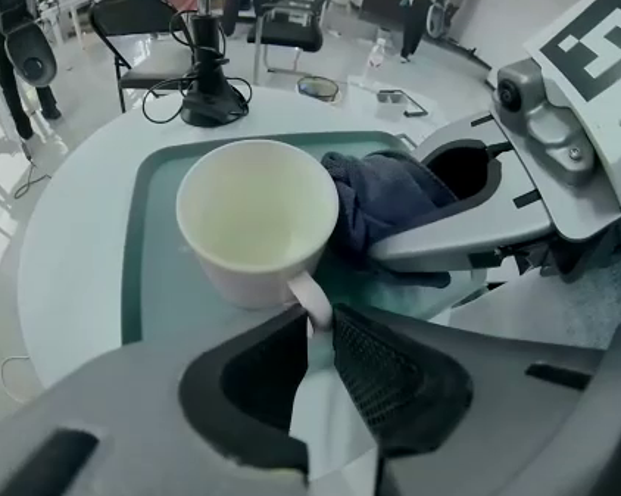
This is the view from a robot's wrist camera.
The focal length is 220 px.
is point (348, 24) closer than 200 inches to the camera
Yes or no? yes
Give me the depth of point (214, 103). approx. 8.7 inches
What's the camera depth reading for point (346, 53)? approx. 83.1 inches
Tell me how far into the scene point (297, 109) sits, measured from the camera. approx. 11.6 inches
